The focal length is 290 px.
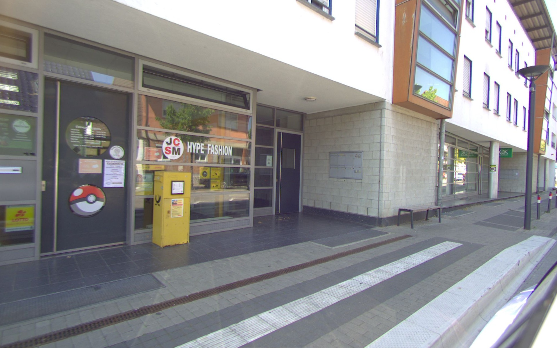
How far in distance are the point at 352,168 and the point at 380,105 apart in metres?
1.71

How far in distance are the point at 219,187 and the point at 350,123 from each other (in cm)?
403

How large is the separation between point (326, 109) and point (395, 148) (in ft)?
7.40

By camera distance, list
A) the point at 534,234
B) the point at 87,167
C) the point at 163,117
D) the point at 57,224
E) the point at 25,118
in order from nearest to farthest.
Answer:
1. the point at 25,118
2. the point at 57,224
3. the point at 87,167
4. the point at 534,234
5. the point at 163,117

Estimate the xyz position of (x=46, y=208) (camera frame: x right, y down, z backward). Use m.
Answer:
(-3.22, 0.51, -4.07)

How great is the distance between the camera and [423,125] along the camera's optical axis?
27.6 feet

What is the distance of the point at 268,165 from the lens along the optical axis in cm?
813

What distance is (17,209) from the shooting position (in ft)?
12.3

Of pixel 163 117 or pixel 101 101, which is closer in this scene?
pixel 101 101

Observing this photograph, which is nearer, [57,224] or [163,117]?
[57,224]

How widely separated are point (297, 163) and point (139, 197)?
5.18 meters

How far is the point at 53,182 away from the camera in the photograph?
4085 mm

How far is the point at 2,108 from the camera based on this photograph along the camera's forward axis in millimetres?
3601

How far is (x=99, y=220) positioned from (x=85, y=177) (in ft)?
2.26

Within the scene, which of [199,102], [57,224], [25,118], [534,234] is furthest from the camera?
[534,234]

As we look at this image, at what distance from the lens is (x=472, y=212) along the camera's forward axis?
10020 millimetres

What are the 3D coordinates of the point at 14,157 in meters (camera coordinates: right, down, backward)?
(-3.35, -0.16, -3.71)

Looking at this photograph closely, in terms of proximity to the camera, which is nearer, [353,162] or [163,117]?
[353,162]

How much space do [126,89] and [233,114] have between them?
293 cm

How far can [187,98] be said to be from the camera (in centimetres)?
536

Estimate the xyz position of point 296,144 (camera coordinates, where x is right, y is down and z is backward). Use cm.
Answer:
(67, -78, -890)

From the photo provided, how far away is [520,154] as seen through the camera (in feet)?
67.4

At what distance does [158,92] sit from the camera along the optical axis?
4.99 metres
